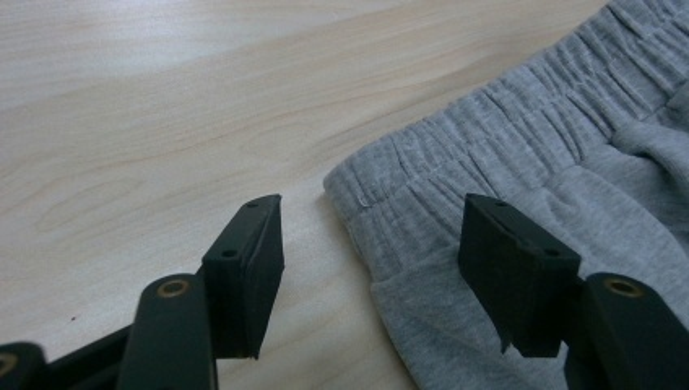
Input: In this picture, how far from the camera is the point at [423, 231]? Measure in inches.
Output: 4.5
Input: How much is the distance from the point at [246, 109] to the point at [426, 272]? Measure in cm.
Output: 10.2
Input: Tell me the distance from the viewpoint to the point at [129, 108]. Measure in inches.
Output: 5.7
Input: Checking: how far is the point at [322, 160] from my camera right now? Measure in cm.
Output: 15.2
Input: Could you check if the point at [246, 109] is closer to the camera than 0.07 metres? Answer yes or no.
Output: no
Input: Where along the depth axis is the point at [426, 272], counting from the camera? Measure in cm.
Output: 10.7
